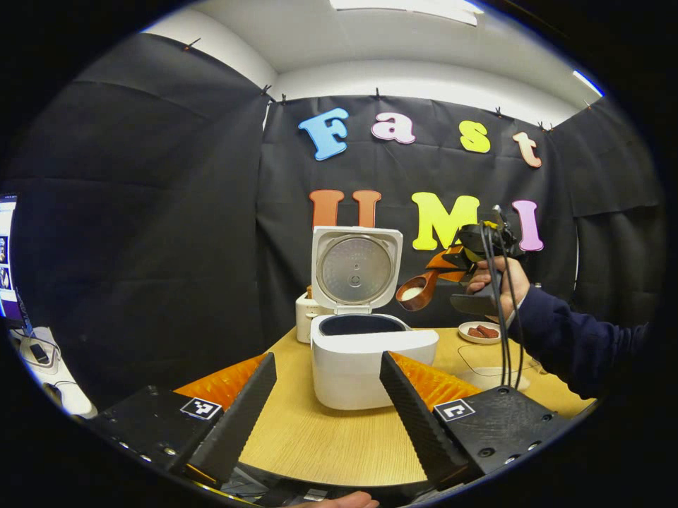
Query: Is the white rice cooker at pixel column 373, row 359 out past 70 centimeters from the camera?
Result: No.
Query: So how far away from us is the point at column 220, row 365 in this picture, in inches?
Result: 29.5 inches.
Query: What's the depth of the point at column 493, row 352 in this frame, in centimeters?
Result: 55.0 centimeters.
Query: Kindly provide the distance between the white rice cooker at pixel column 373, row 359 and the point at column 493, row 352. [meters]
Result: 0.562 meters.
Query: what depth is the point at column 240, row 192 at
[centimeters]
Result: 90.1 centimeters.
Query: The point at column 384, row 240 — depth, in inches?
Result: 21.9 inches.
